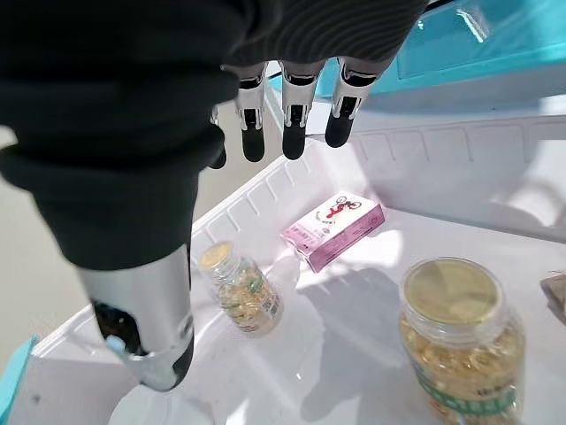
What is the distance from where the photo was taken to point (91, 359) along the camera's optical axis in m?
0.258

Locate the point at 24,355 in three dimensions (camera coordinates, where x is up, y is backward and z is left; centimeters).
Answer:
(-11.5, -22.1, 20.9)

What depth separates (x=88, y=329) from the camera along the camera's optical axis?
25.7 centimetres

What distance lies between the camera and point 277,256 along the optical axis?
34.1 cm

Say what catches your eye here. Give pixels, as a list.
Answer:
- pink medicine box (333,228)

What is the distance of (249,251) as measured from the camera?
0.328 meters

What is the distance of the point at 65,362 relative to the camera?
9.68 inches

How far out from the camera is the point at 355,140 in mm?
311

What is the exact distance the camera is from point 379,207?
0.308 metres

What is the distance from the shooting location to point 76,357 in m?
0.251

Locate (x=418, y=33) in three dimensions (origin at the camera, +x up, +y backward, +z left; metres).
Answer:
(0.123, -0.184, -0.095)
